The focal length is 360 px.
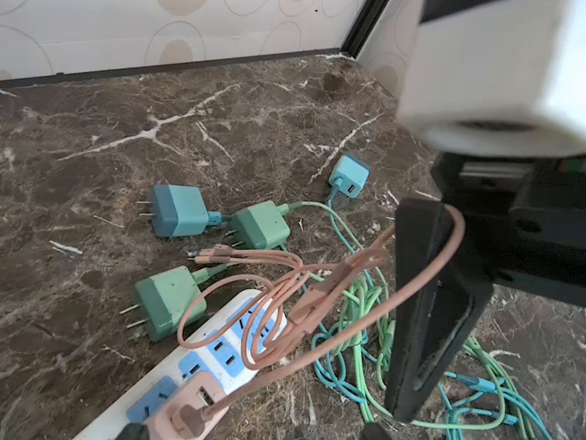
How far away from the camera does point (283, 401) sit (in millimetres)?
285

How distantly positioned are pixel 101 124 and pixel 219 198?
146mm

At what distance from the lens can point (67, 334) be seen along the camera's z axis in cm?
24.1

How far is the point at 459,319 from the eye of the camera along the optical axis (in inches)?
6.59

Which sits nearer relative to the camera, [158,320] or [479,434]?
[158,320]

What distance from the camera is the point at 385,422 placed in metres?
0.32

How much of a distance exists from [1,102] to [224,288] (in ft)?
0.91

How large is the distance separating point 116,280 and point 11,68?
0.28m

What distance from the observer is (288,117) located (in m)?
0.53

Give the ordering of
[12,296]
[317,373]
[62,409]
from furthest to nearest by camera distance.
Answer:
[317,373] → [12,296] → [62,409]

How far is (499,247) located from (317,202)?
0.29 meters

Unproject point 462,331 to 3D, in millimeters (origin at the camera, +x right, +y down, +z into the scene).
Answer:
(73, 46, 166)

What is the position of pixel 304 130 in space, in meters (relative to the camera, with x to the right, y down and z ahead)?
(0.014, -0.118, 0.530)

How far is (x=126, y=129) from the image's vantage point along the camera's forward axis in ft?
1.25

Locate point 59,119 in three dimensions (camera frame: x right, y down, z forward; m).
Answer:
(-0.238, -0.095, 0.349)

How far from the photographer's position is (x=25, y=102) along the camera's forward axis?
341 mm

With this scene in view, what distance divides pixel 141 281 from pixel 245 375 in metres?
0.10

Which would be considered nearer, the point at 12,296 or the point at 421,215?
the point at 421,215

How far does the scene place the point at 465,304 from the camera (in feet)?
0.56

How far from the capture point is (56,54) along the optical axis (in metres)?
0.40

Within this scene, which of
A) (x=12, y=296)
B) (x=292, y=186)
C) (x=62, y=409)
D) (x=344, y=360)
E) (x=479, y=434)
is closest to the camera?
(x=62, y=409)

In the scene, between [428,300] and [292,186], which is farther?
[292,186]
